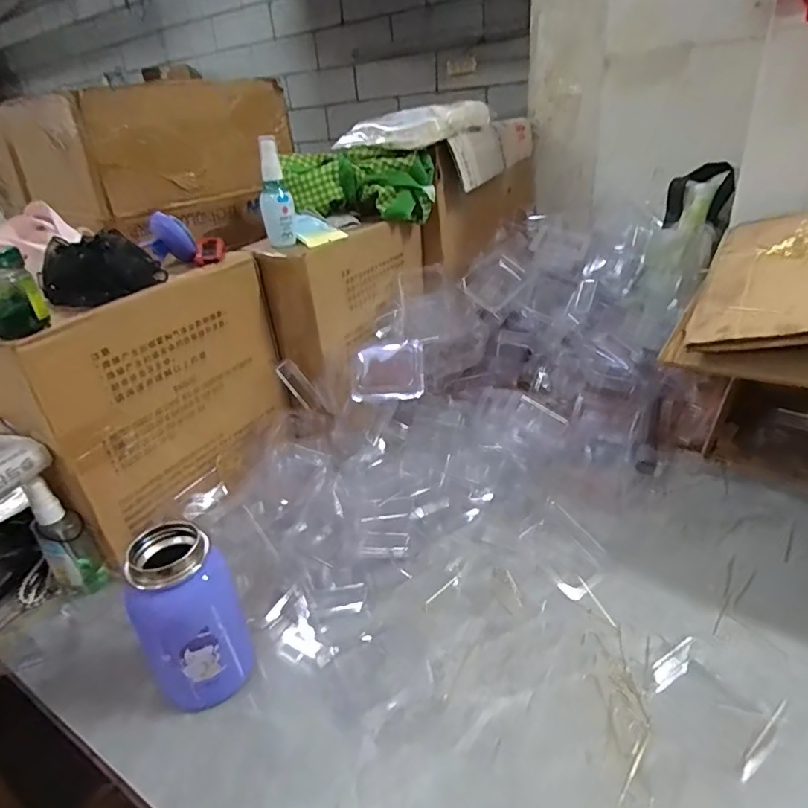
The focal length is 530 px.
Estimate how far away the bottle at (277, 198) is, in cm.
62.2
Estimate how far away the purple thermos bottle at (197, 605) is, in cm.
41.1
